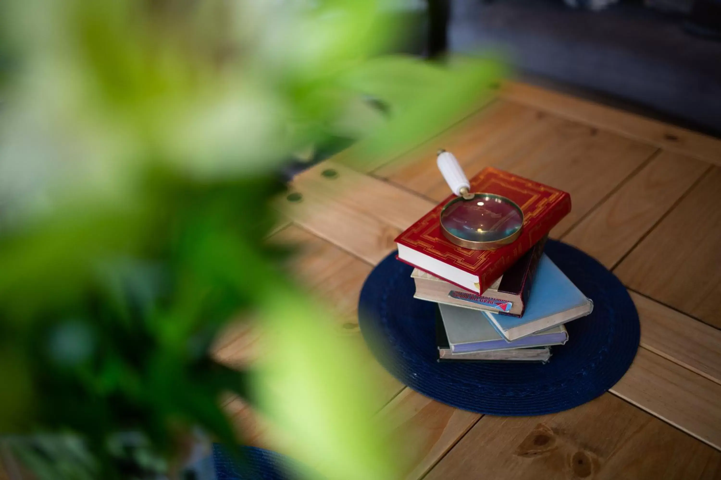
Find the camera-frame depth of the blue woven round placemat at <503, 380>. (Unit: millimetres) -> Approximately 1278 millimetres.
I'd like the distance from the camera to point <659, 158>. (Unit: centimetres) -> Approximately 176.3 centimetres.
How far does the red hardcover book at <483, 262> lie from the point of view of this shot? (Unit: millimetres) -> Approximately 1211 millimetres.
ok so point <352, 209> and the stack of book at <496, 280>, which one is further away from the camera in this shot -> Point <352, 209>.
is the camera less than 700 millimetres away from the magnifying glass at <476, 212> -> No.
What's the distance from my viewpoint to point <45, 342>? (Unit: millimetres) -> Approximately 644 millimetres.
